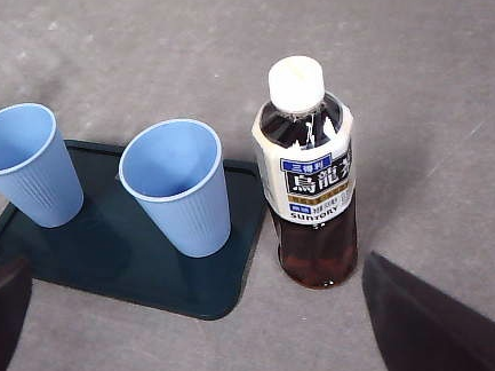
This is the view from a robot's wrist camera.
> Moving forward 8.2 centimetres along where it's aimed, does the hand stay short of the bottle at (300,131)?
yes
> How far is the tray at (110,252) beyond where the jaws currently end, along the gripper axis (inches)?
Approximately 12.2 inches.
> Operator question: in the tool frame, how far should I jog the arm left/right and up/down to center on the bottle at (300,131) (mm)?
Go 60 millimetres right and 28 millimetres down.
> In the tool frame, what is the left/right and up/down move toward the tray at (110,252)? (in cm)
It's 8.1 centimetres left and 19.3 centimetres down in the gripper's frame.
